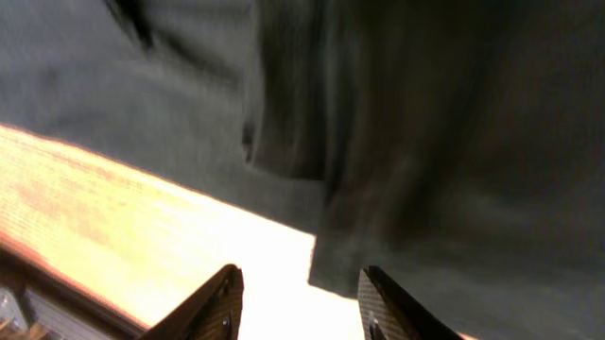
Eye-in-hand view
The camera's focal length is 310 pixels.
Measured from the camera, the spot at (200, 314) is 62 mm away.
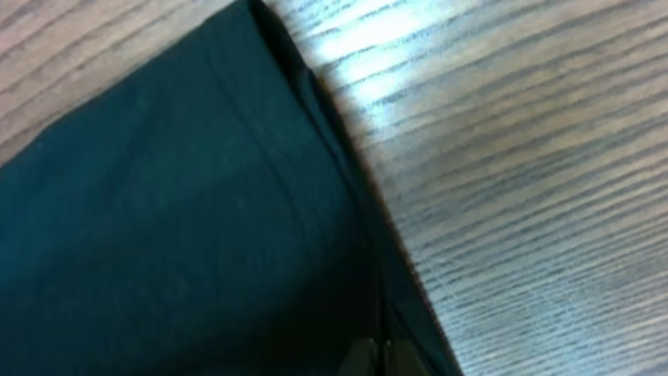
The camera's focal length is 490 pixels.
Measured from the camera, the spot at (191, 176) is 186 mm away.
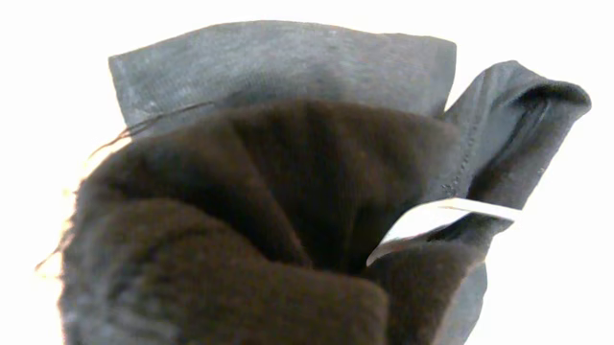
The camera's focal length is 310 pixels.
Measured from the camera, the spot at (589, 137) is 259 mm away.
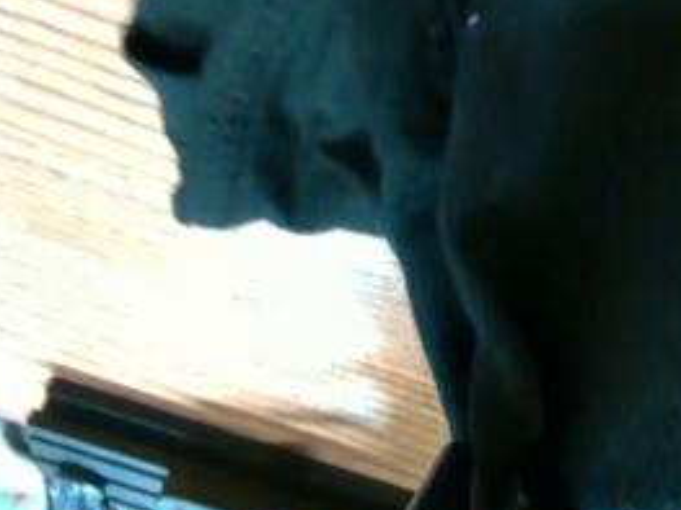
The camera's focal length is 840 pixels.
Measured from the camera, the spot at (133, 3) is 171 mm away.
